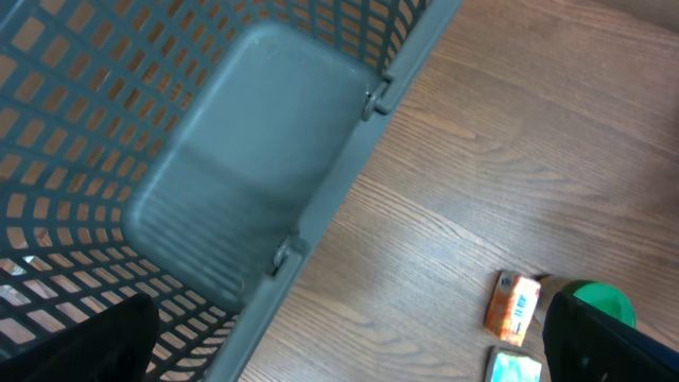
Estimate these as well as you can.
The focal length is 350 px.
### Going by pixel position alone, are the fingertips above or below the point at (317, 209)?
below

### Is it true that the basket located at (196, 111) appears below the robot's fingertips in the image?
no

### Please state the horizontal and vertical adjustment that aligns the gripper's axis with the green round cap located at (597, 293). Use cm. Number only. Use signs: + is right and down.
(+26.3, +17.4)

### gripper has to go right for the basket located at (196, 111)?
no

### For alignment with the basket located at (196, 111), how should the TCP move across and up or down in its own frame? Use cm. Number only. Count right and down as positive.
(-19.5, +3.5)

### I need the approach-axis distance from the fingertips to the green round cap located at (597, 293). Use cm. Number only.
19.8

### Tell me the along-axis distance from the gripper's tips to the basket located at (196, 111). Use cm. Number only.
39.3

